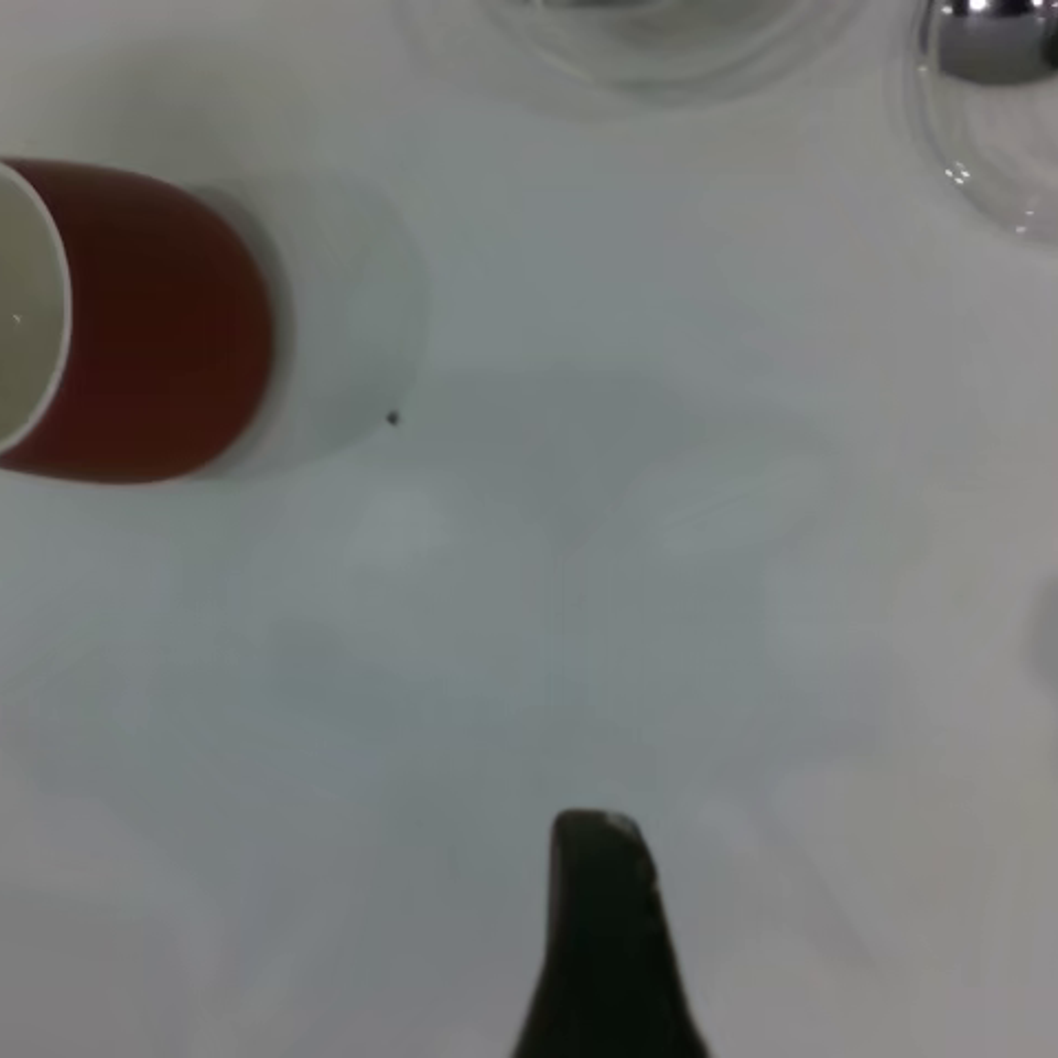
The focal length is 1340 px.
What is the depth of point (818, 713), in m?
0.34
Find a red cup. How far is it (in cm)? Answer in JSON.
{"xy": [80, 320], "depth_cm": 34.4}
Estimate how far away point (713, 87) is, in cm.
34.5
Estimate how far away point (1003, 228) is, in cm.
31.1
